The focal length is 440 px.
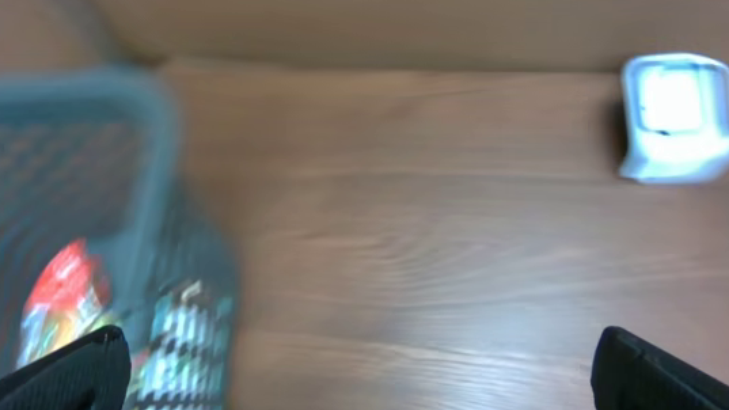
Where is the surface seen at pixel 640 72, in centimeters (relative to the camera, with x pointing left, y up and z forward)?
(-31.2, 15.0, 49.9)

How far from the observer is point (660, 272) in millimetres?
494

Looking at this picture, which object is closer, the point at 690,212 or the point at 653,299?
the point at 653,299

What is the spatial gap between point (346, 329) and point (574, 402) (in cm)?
24.4

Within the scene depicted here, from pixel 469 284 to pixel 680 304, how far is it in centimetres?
22.3

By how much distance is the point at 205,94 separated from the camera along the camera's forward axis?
655mm

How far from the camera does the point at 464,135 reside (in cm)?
58.6

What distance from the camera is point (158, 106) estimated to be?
0.295 m

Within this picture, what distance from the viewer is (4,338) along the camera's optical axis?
1.460 feet

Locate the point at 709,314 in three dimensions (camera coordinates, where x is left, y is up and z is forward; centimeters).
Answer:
(-36.4, -11.5, 47.2)

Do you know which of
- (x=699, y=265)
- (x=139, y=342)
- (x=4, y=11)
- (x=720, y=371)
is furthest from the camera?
(x=4, y=11)

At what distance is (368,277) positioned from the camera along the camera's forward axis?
20.47 inches

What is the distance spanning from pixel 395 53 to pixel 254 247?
0.338 m

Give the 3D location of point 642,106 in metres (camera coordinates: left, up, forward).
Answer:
(-0.312, 0.111, 0.496)

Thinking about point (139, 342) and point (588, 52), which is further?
point (588, 52)

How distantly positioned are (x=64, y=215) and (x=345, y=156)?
0.333 metres

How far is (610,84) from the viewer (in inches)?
23.56

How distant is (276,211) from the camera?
565 mm

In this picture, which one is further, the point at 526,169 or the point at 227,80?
the point at 227,80

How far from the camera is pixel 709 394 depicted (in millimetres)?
65

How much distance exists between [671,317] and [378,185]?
1.159 ft

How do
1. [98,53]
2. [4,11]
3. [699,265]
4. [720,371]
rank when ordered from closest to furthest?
[720,371] < [699,265] < [4,11] < [98,53]

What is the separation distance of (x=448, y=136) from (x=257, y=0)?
31.3 cm
